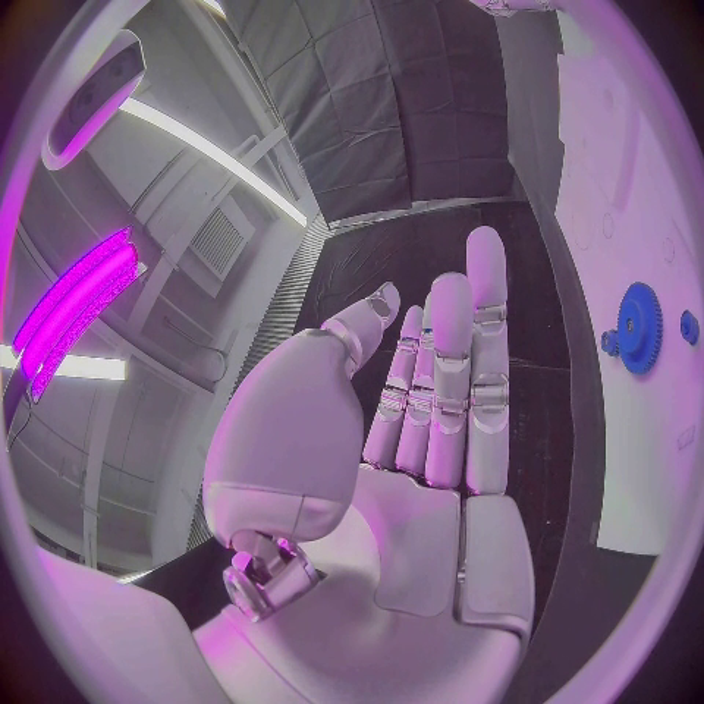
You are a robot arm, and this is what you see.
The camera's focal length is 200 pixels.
(1) checking depth order, the surface at (336, 165) or the surface at (226, 374) nearer the camera?
Solution: the surface at (336, 165)
(2) Depth estimate for the surface at (204, 261), please. A rough figure will do.
Solution: ~137 centimeters
(3) How far is it from the surface at (336, 165) over to the surface at (371, 257)? A rough figure will do.
Solution: ~51 centimeters
(4) Please report how much more distance separates the camera from the surface at (250, 258) than from the surface at (443, 201). A rough figure will do.
Solution: ~79 centimeters
